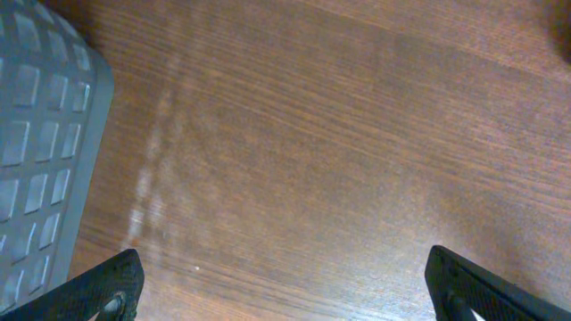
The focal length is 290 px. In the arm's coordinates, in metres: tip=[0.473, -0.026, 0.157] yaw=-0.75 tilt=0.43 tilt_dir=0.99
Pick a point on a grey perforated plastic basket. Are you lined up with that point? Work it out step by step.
Grey perforated plastic basket: pixel (56, 78)
Spot straight below the gripper: (298, 192)
Gap right in the picture: about -0.154 m
Gap up in the picture: about 0.082 m
Picture right, in the arm's axes = (cos(yaw), sin(yaw)) = (cos(-0.75), sin(-0.75)) = (0.732, -0.682)
Picture up, in the arm's axes = (-sin(yaw), cos(yaw)) = (0.682, 0.732)
Move = gap right * picture right + gap up * picture up = -0.154 * (0.732, -0.682) + 0.082 * (0.682, 0.732) = (-0.057, 0.165) m
New position = tip + move = (0.473, -0.026) + (-0.057, 0.165) = (0.416, 0.139) m
Distance to move = sqrt((-0.057)^2 + 0.165^2) = 0.175 m
Lined up (within 0.02 m)? 0.175 >= 0.02, so no
